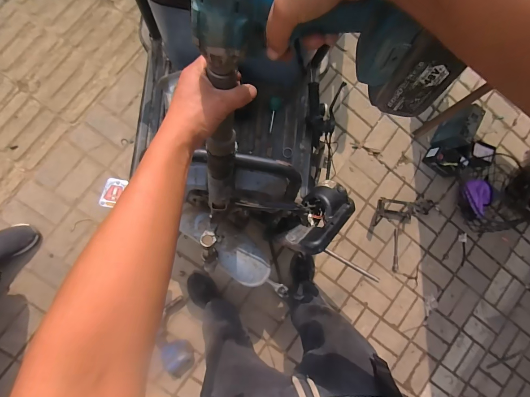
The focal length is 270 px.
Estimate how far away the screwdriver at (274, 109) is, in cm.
91.2
